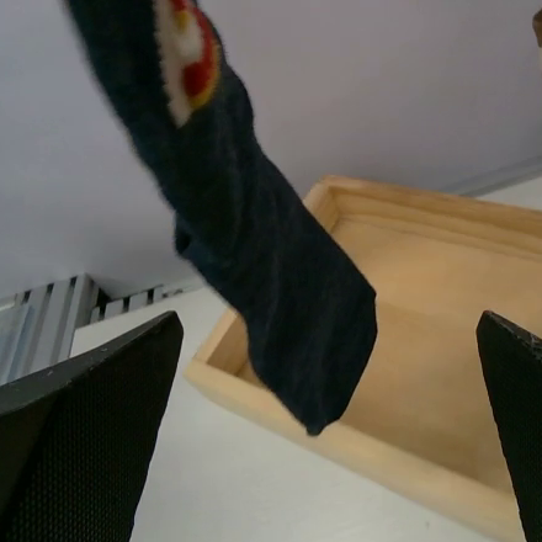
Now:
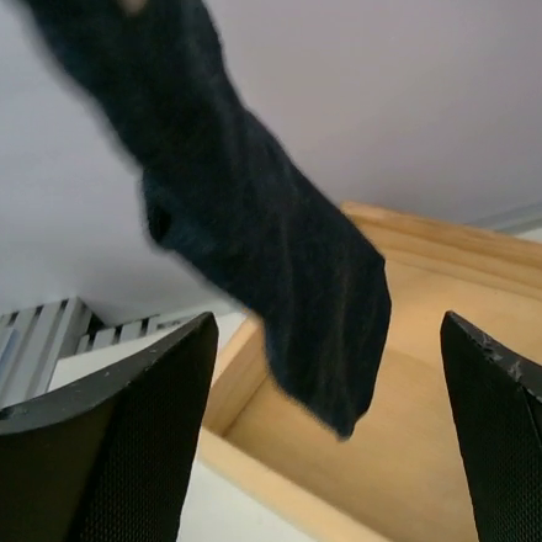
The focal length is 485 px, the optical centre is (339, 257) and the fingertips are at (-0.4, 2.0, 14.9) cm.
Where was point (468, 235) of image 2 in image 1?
[434, 199]
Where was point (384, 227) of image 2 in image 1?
[362, 195]
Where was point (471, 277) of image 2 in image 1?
[437, 236]
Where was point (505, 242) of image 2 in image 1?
[466, 203]
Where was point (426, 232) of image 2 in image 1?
[398, 198]
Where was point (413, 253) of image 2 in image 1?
[387, 217]
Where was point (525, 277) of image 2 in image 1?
[482, 233]
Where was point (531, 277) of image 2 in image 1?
[487, 233]
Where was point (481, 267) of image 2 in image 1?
[445, 226]
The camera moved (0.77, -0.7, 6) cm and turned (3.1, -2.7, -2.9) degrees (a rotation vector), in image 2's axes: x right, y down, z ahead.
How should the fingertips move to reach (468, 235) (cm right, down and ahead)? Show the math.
Same point in image 1: (434, 199)
Lens distortion: small
With the camera's turn undone = (434, 199) rotated by (-3.1, 2.7, 2.9) degrees = (460, 230)
Disparity in x = 460 − 468 = -8 px, too small to triangulate
Depth ≈ 36.6 cm
Right of the camera = (x − centre x) × depth / focal length = (468 − 339) × 36.6 / 485 = 9.7 cm
Down from the camera = (y − centre y) × depth / focal length = (235 − 257) × 36.6 / 485 = -1.7 cm
From the fingertips = (right, down, depth) − fingertips = (9.7, -1.7, 36.6) − (-0.4, 2.0, 14.9) = (10.1, -3.7, 21.7) cm
Between the fingers? no
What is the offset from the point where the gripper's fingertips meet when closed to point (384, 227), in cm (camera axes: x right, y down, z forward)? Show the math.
Same point in image 1: (362, 195)
Lens distortion: small
With the camera's turn undone = (362, 195) rotated by (-3.1, 2.7, 2.9) degrees = (387, 223)
Disparity in y = 223 − 227 = -4 px, too small to triangulate
Depth ≈ 40.4 cm
Right of the camera = (x − centre x) × depth / focal length = (384 − 339) × 40.4 / 485 = 3.7 cm
Down from the camera = (y − centre y) × depth / focal length = (227 − 257) × 40.4 / 485 = -2.5 cm
From the fingertips = (right, down, depth) − fingertips = (3.7, -2.5, 40.4) − (-0.4, 2.0, 14.9) = (4.1, -4.5, 25.5) cm
Between the fingers? no
